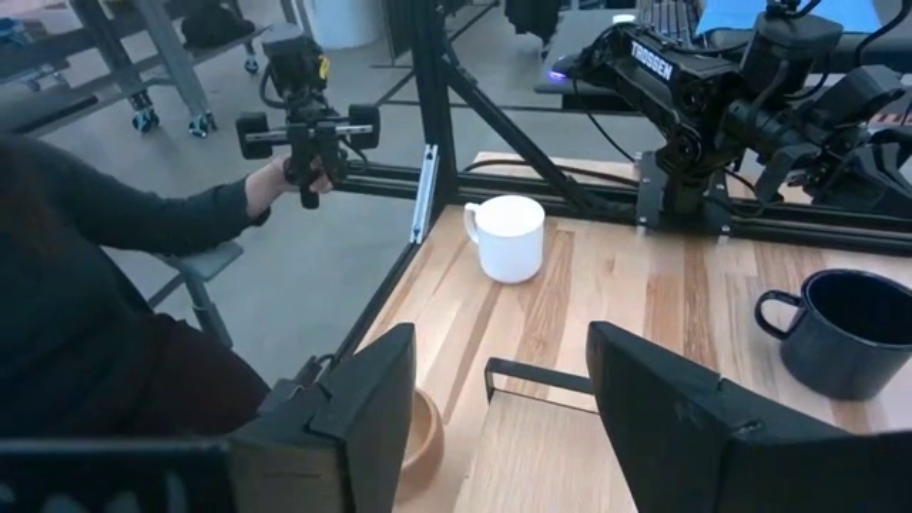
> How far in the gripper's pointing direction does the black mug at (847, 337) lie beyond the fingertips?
10.2 inches
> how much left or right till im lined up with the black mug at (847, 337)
right 13.1 inches
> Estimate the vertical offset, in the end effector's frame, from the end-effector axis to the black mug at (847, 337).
down 5.9 inches
